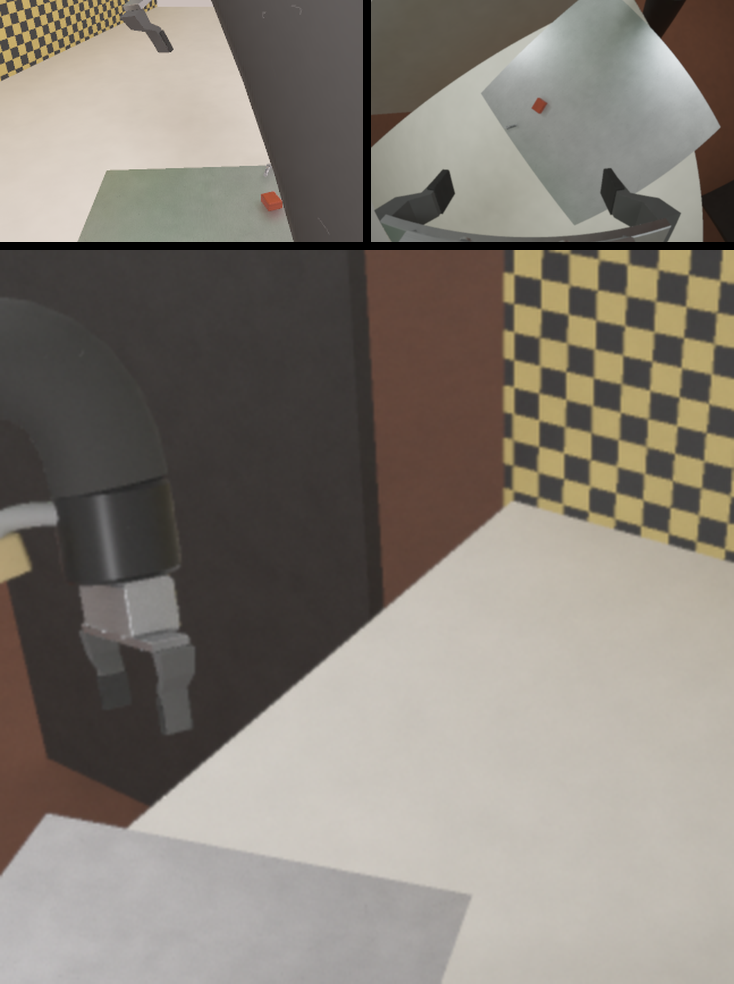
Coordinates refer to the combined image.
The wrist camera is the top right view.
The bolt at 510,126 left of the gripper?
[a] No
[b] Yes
[b] Yes
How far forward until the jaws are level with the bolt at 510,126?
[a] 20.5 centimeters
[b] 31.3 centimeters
[b] 31.3 centimeters
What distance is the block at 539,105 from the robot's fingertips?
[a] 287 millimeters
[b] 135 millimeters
[a] 287 millimeters
